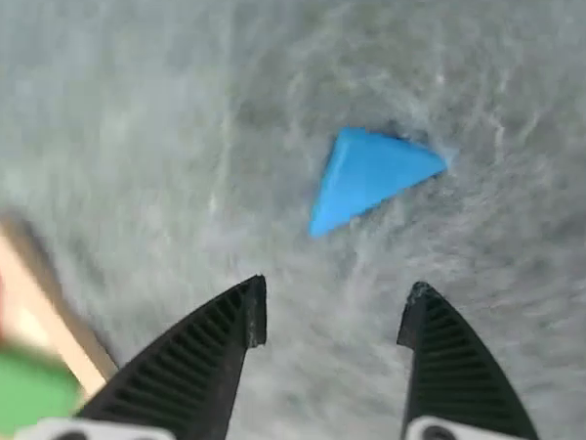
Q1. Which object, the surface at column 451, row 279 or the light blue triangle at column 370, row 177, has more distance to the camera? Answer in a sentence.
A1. Of the surface at column 451, row 279 and the light blue triangle at column 370, row 177, the more remote from the camera is the surface at column 451, row 279.

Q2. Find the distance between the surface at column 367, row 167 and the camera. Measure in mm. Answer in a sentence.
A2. From the lens, the surface at column 367, row 167 is about 128 mm away.

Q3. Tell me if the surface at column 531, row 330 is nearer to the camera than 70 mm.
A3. no

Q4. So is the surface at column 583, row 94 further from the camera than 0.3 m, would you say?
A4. no

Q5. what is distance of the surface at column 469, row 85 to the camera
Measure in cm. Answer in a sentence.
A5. Measured from the camera, the surface at column 469, row 85 is 12.9 cm away.

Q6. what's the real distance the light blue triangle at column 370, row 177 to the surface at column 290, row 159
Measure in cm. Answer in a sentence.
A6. A string stretched from the light blue triangle at column 370, row 177 to the surface at column 290, row 159 would measure 2.7 cm.

